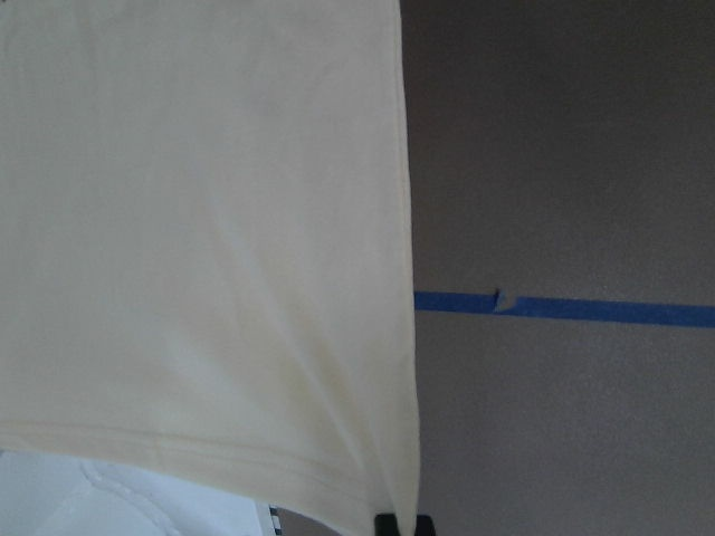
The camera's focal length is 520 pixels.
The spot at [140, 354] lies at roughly 26.2 centimetres from the camera.
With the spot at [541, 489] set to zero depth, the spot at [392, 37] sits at -6.9 centimetres.
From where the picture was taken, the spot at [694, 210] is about 19.9 centimetres away.
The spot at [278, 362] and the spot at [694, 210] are 17.6 centimetres apart.
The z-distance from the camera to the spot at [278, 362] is 21.8 centimetres.
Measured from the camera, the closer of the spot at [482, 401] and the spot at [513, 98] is the spot at [513, 98].
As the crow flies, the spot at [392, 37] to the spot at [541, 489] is 23.1 centimetres.
